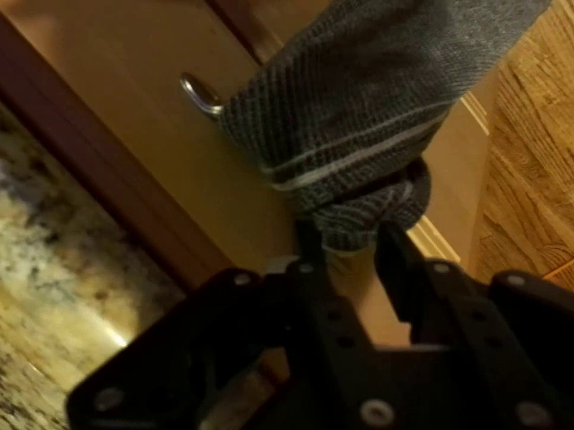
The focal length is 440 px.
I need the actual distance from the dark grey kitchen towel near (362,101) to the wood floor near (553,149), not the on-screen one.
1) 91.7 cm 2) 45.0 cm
1)
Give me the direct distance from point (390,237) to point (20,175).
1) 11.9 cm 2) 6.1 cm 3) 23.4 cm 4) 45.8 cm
1)
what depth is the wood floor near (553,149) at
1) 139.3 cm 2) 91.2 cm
2)
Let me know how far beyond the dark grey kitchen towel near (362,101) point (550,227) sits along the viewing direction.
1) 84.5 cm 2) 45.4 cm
1)
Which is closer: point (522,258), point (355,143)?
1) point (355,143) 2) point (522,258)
1)
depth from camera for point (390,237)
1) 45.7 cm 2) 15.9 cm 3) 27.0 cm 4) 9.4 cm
2)
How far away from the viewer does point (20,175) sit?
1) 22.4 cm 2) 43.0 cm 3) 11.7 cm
3)
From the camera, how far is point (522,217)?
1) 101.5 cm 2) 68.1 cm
1)
